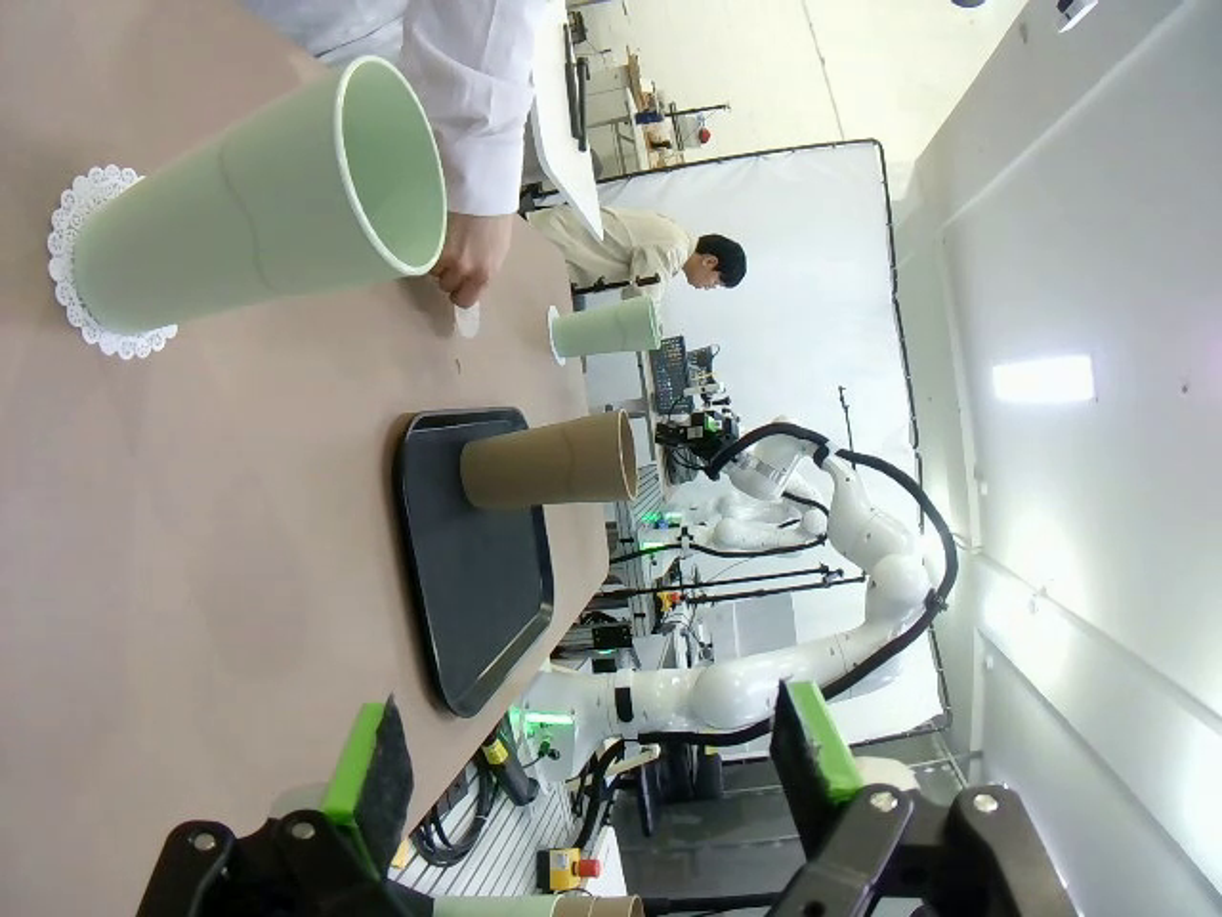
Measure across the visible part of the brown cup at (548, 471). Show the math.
Real span ≈ 6.9 cm
Opposite edges: (543, 427), (552, 503)
Span in the image = √((552 - 543)² + (503 - 427)²) = 77 px
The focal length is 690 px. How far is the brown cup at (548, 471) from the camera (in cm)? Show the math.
Depth = focal length · real span / span in the image = 690 · 6.9 / 77 = 61.8 cm
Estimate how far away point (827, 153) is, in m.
3.296
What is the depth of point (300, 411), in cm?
41.0
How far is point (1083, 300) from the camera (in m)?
2.352
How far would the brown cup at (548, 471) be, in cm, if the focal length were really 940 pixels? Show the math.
Depth = focal length · real span / span in the image = 940 · 6.9 / 77 = 84.2 cm
